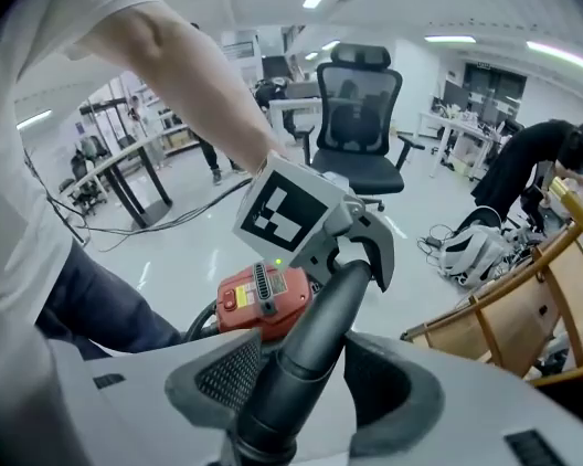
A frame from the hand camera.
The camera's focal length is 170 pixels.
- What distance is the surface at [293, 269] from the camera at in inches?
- 17.0 in.
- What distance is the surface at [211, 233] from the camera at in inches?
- 48.8 in.
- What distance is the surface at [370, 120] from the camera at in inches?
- 35.5 in.
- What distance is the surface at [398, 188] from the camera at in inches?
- 28.9 in.
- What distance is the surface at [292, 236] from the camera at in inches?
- 5.4 in.
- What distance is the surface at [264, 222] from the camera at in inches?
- 5.1 in.
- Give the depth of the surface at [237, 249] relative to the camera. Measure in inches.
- 43.4 in.
